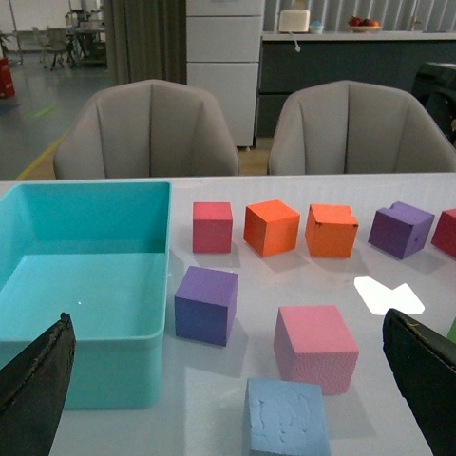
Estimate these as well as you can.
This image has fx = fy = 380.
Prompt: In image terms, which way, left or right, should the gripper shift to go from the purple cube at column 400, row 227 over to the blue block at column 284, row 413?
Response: left

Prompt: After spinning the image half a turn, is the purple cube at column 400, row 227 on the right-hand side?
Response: no

